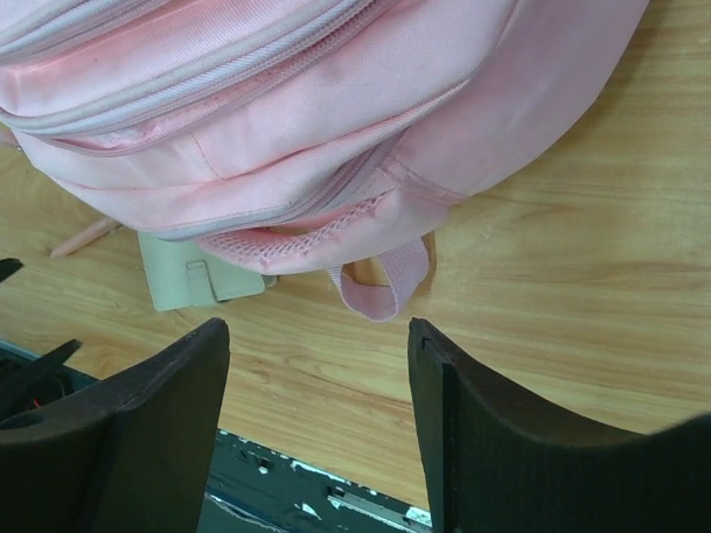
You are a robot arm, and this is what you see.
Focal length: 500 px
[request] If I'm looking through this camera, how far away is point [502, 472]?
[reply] 0.06 meters.
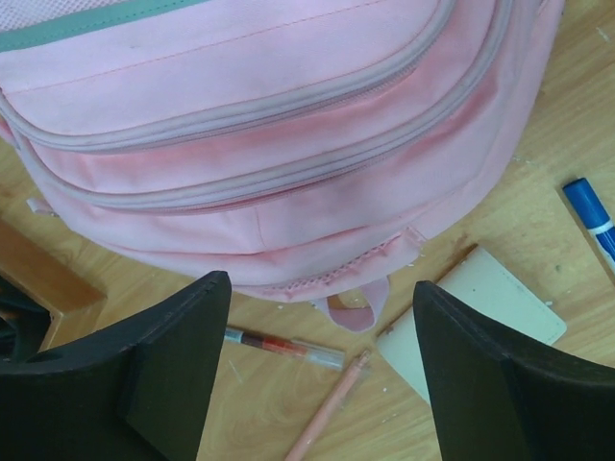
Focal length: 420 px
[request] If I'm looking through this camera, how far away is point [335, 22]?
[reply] 0.16 meters.
